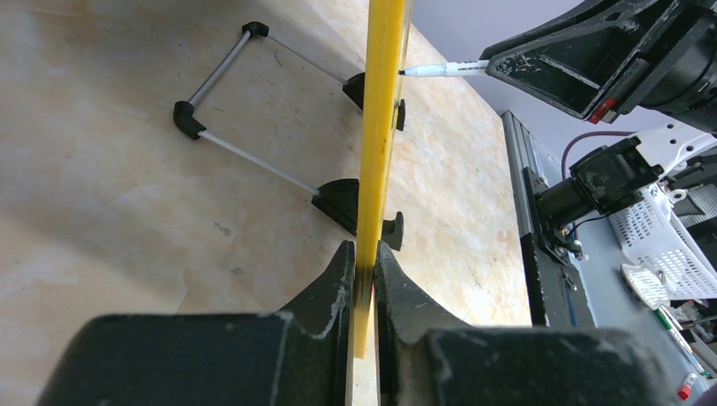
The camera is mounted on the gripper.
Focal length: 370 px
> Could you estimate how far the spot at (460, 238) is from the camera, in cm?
37.5cm
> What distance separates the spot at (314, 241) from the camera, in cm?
24.1cm
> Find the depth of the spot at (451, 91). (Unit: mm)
616mm
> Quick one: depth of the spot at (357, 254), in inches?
4.6in
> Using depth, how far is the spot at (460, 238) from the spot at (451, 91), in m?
0.333m
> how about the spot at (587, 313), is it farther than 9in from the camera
yes
